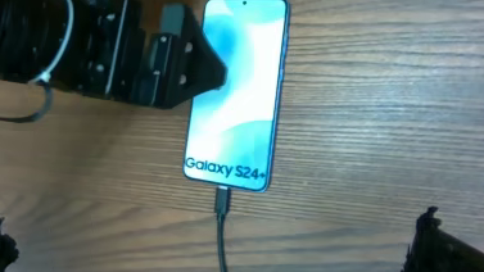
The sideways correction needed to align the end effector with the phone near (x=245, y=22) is three centimetres right.
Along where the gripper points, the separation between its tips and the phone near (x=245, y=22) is twenty-seven centimetres.
